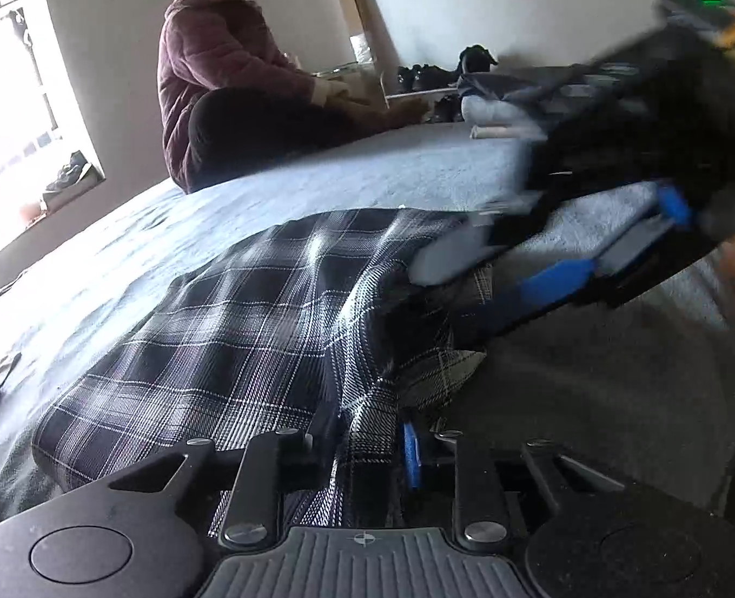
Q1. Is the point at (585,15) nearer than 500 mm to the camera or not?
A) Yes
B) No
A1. B) No

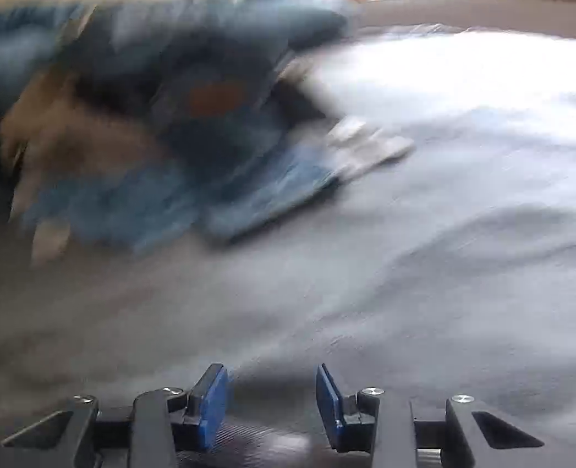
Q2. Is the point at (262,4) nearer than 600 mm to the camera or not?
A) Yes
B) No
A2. B) No

